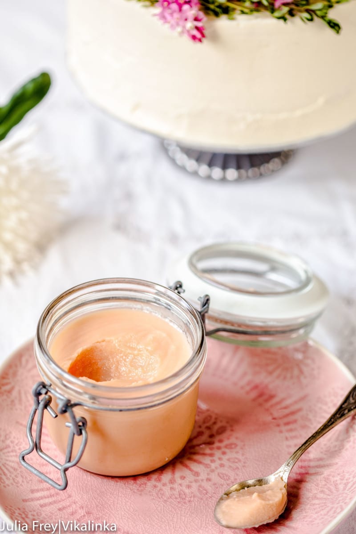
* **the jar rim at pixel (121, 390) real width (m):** 0.081
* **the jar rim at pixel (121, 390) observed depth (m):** 0.410
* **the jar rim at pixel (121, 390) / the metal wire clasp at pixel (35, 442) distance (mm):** 54
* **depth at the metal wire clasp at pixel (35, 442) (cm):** 42.7
